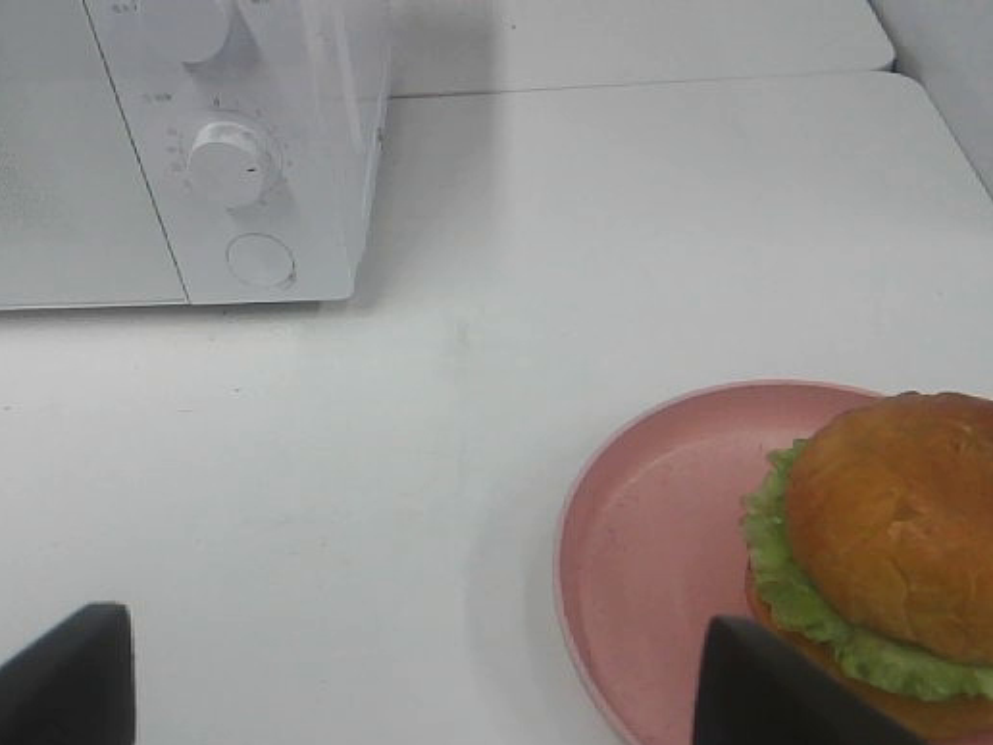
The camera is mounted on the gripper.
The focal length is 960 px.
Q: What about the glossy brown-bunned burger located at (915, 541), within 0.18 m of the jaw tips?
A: nope
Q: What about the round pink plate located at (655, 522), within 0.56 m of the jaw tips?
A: yep
